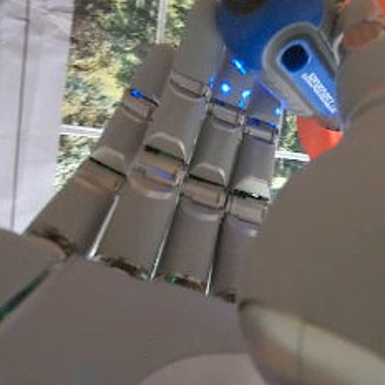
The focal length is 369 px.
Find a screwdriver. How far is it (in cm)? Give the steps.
Position in the image: (274, 4)
Endpoints: (227, 47), (329, 26)
Apparent size = √((329 − 227)² + (47 − 26)²) = 104 px
Physical size ≈ 3.0 cm
Depth = focal length × physical size ÷ apparent size = 369 × 3.0 ÷ 104 = 10.6 cm
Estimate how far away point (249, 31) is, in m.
0.105
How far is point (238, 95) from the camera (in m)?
0.129
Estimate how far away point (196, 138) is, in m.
0.121
